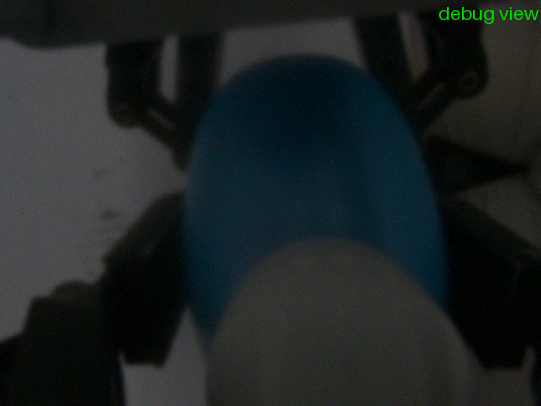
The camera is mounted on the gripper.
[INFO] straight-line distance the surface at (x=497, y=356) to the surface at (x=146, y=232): 0.075 m.
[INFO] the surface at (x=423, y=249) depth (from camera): 0.065 m.
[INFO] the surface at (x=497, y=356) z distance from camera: 0.071 m.
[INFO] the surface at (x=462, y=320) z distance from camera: 0.080 m.
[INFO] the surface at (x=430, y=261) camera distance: 0.065 m.
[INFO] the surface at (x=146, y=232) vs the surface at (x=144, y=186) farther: The surface at (x=144, y=186).
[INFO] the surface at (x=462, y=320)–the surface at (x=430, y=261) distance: 0.026 m.
